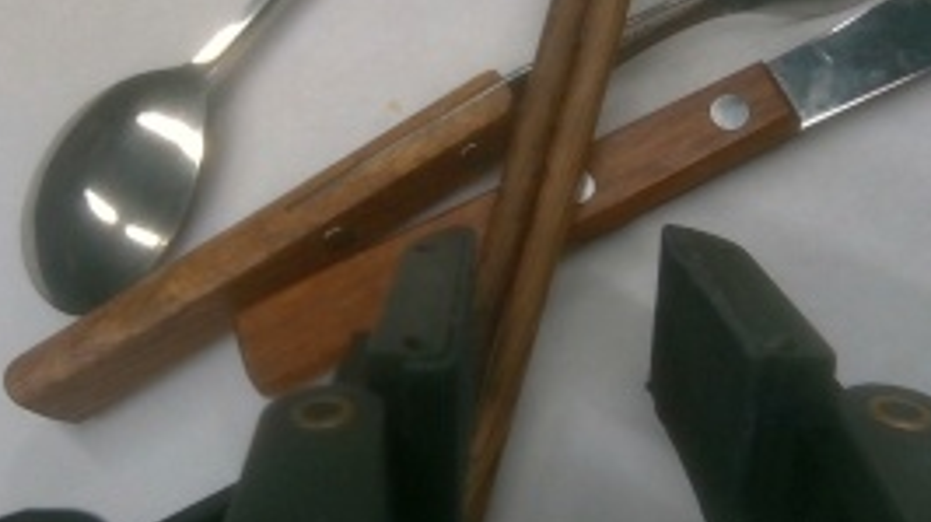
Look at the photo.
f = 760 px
**Width of the wooden handle @ (113, 348) please. Tell me briefly.**
0.012 meters wide.

**Give me the longest visible dimension of the wooden handle @ (113, 348). Tell me briefly.**
About 0.095 meters, I think.

**dist the spoon @ (124, 162) to the wooden handle @ (113, 348)? Tell me briefly.**
About 0.042 meters apart.

